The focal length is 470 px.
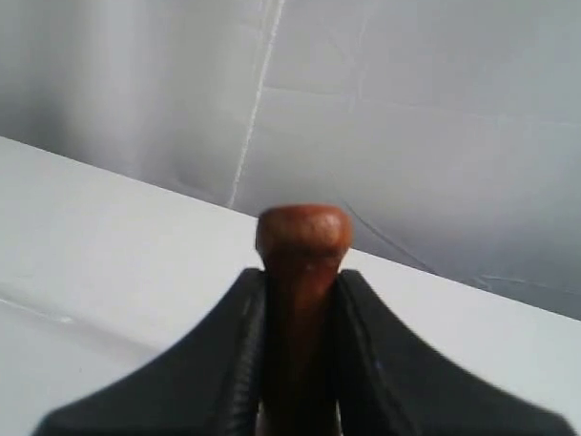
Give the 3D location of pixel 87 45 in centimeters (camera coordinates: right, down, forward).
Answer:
(-27.3, -23.2, 63.0)

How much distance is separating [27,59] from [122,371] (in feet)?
1.764

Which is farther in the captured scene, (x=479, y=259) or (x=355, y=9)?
(x=479, y=259)

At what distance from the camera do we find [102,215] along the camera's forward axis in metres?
0.505

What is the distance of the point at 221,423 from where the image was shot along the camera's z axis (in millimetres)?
54

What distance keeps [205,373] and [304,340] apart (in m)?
0.037

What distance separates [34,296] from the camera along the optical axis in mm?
371

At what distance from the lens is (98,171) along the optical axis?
60.8cm

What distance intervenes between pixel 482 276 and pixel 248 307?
593 mm

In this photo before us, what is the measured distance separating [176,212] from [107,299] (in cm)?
17.6

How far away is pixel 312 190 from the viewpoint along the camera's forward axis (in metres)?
0.639

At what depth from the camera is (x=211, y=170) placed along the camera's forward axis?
0.663 m

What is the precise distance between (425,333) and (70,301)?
300mm

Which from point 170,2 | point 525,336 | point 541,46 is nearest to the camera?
point 525,336

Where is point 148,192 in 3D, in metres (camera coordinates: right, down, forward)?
(-0.174, -0.032, 0.578)

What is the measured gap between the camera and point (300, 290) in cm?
10.5

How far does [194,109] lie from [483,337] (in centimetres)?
44.5

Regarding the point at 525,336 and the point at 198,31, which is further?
the point at 198,31

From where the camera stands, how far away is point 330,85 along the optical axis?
1.914ft

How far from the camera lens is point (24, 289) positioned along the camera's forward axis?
376mm

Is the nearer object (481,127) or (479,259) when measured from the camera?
(481,127)

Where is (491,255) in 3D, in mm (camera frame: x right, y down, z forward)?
(259, 48, 609)

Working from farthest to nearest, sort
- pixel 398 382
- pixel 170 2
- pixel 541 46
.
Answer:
pixel 170 2
pixel 541 46
pixel 398 382
